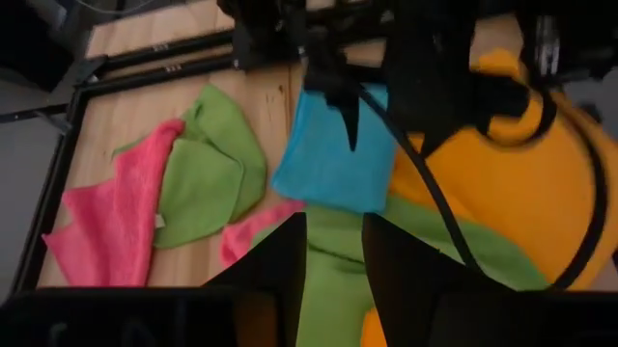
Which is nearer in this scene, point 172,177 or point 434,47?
point 434,47

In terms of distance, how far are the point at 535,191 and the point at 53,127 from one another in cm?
71.9

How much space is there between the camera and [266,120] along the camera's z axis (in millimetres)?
468

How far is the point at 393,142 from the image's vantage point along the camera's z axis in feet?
1.255

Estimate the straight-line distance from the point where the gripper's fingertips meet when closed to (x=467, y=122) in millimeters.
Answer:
147

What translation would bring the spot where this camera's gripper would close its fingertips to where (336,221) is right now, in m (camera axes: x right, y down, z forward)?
(0.019, 0.033, 0.252)

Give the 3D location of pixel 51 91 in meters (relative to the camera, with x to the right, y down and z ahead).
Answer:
(-1.650, -0.544, 1.965)

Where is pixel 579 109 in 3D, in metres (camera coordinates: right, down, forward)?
(0.317, -0.079, 0.364)

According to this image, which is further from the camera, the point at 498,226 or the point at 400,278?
the point at 498,226

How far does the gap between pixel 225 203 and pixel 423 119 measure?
11.15 inches

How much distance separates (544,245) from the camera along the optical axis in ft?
1.053

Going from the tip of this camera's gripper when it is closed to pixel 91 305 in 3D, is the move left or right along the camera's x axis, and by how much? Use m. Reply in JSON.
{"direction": "left", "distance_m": 0.034}

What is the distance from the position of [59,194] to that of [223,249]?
1.085 ft

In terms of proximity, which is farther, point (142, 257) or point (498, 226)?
point (142, 257)

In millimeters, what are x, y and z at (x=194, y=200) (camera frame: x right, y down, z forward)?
(-161, 32, 430)

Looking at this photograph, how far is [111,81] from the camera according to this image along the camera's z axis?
1.828ft

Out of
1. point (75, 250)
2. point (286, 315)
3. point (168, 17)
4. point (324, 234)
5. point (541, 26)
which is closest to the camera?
point (286, 315)

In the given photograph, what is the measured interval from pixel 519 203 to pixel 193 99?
484 millimetres

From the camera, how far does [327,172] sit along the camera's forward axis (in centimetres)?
39.5

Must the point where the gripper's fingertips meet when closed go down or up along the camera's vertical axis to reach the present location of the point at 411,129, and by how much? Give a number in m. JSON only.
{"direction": "up", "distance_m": 0.054}

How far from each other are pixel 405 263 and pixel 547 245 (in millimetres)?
335

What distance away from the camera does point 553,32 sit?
388 mm

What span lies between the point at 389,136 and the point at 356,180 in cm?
6.9

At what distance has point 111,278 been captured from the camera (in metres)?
0.418

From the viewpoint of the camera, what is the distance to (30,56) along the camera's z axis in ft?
6.166

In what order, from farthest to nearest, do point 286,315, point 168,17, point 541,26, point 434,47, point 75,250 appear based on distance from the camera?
point 168,17, point 75,250, point 541,26, point 434,47, point 286,315

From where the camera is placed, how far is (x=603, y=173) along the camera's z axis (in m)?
0.331
